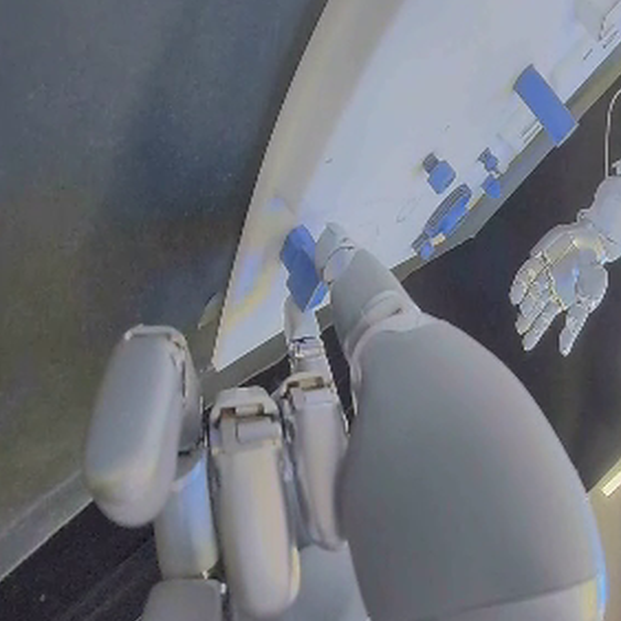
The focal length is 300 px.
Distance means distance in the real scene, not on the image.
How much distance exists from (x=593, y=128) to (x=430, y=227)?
71.0 centimetres

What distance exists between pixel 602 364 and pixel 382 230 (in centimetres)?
115.0

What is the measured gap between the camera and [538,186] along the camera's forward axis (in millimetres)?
621

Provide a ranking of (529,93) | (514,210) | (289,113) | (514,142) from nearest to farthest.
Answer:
(289,113) → (529,93) → (514,142) → (514,210)

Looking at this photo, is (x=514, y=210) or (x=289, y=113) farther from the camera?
(x=514, y=210)

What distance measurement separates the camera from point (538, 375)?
865 mm

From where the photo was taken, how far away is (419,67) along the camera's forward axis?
0.246 feet

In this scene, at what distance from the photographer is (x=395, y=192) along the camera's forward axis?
141 millimetres

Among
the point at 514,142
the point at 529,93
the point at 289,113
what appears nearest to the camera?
the point at 289,113

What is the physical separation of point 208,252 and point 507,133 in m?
0.249

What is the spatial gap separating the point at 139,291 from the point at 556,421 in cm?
128.9

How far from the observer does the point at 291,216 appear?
124 millimetres

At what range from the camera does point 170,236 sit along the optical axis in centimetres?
9.2

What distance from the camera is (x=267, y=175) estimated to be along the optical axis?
9.8cm

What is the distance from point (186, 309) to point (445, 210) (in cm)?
23.7

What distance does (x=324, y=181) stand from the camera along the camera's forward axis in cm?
9.5

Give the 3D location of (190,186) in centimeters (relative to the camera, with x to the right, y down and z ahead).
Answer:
(-3.6, -2.9, 8.4)

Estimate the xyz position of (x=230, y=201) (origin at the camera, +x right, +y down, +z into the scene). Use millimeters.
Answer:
(-28, -30, 101)

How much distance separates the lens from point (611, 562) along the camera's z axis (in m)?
1.048

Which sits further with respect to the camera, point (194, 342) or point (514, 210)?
point (514, 210)

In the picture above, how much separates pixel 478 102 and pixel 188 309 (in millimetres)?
152

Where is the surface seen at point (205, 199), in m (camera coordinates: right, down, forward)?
(-0.034, -0.028, 0.092)

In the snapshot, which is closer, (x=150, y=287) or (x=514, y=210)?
(x=150, y=287)
